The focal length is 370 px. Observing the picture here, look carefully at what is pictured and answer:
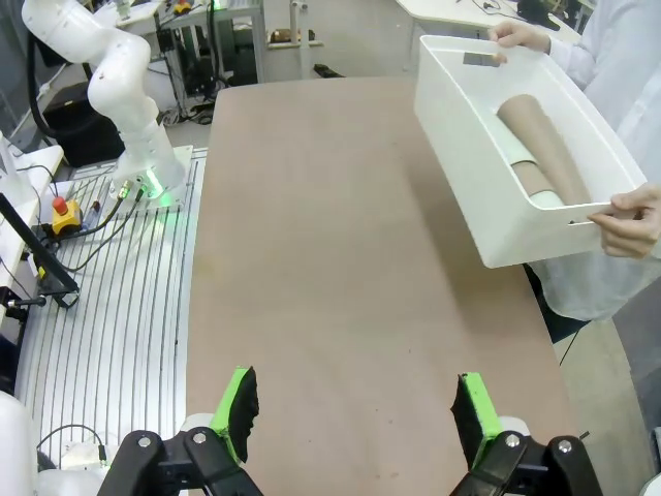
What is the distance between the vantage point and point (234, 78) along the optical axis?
7.874 feet

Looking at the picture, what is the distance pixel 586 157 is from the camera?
435 mm

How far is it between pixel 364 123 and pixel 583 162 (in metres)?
0.543

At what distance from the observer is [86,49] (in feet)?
1.876

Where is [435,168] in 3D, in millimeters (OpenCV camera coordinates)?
(231, -203, 772)

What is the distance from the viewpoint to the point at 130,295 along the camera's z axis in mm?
753

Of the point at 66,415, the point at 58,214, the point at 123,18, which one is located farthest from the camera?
the point at 123,18

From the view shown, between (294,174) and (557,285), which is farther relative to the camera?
(294,174)

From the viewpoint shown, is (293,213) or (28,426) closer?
(28,426)

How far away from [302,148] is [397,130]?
0.775 ft

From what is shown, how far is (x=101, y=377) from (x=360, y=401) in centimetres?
54.4

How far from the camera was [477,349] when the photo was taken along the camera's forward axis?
548 millimetres

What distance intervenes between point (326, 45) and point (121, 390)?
3.185 m

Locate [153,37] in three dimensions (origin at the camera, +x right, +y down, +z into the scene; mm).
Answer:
(-1142, -1448, 1895)

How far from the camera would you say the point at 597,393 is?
131.7cm

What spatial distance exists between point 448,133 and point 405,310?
283 mm

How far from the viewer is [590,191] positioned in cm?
42.9

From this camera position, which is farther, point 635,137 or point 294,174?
point 294,174

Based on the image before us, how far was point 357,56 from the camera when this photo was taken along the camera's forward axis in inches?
110.48

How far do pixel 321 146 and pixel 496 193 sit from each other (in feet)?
1.654

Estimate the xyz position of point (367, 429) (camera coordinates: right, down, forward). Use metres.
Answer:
(0.053, 0.236, 0.484)

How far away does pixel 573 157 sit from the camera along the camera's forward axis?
453 mm

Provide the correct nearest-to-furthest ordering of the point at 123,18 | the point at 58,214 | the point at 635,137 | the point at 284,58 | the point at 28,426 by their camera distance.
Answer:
1. the point at 28,426
2. the point at 635,137
3. the point at 58,214
4. the point at 123,18
5. the point at 284,58
